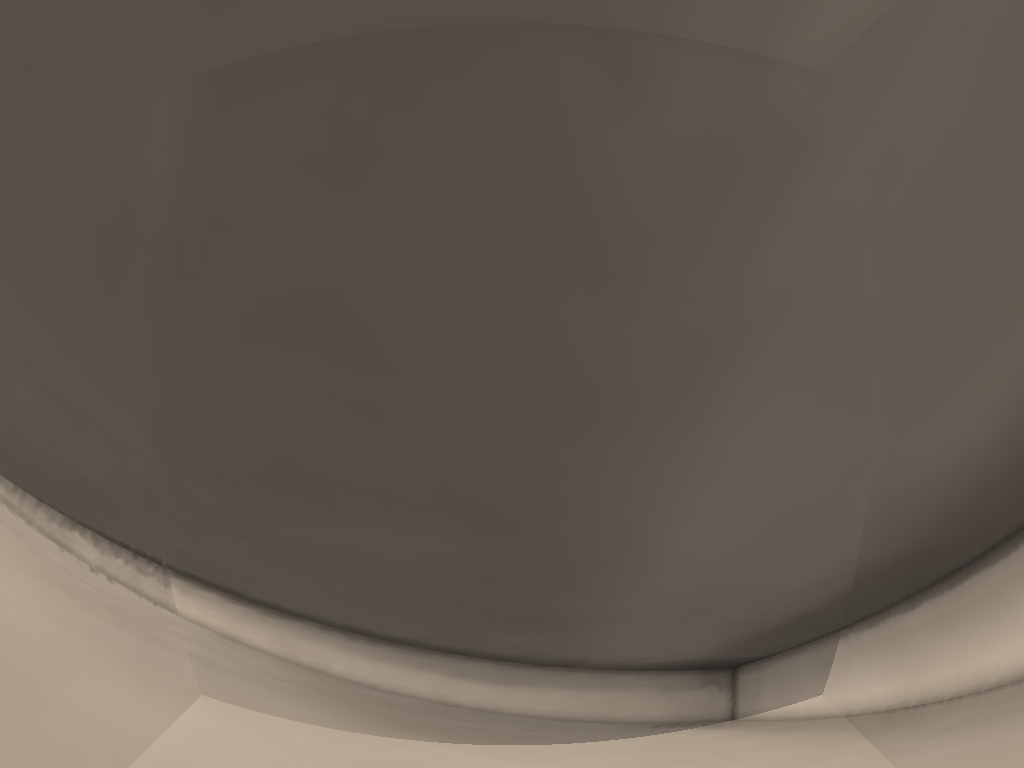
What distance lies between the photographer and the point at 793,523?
12.17 inches

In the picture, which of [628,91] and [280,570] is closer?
[628,91]

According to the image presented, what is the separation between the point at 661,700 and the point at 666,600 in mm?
1169

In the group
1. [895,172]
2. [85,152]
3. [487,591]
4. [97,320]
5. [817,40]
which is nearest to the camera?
[817,40]

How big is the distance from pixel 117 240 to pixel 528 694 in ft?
5.479

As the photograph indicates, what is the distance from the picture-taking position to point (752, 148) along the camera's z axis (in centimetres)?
11.6

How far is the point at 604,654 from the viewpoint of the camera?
1000mm

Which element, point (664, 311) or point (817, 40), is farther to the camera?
point (664, 311)

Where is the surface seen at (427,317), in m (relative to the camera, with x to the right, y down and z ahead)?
(-0.036, -0.029, 0.194)

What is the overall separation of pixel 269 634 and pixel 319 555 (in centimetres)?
144.8

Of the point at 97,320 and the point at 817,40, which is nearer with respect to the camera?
the point at 817,40

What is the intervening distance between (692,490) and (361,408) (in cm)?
21.5

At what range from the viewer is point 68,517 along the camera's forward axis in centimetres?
184.9

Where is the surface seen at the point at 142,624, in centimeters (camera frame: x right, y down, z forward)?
(-57.3, 37.3, 48.0)

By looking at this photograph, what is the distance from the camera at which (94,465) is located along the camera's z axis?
0.536m

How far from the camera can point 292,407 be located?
0.881ft

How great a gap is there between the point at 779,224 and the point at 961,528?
1.566 feet

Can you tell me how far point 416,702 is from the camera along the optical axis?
1121 mm

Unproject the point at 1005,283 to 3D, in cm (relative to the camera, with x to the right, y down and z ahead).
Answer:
(22.3, -4.5, 11.7)

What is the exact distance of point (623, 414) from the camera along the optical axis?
227 mm

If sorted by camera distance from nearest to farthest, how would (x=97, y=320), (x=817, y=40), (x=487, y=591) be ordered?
(x=817, y=40) → (x=97, y=320) → (x=487, y=591)

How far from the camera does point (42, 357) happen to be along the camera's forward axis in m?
0.289

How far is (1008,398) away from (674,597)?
0.432 metres
